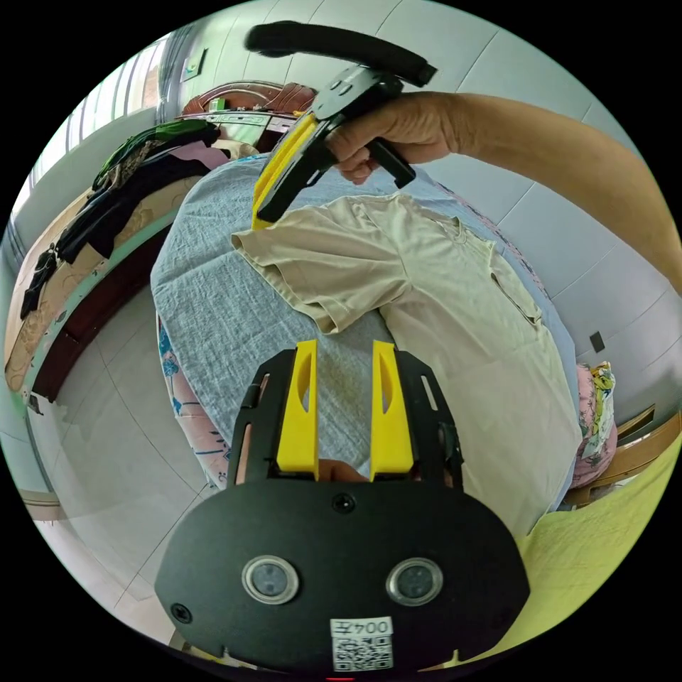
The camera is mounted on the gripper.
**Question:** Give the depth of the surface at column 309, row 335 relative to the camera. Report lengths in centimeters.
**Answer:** The surface at column 309, row 335 sits about 22.4 cm away.

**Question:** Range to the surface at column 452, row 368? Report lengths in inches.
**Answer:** 10.3 in.

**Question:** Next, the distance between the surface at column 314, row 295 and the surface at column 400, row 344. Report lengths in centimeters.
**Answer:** Approximately 12.4 cm.

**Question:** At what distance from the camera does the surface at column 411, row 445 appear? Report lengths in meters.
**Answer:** Around 0.067 m.

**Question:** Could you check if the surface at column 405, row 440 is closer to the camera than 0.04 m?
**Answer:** No

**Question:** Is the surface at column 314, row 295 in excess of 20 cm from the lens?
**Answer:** Yes

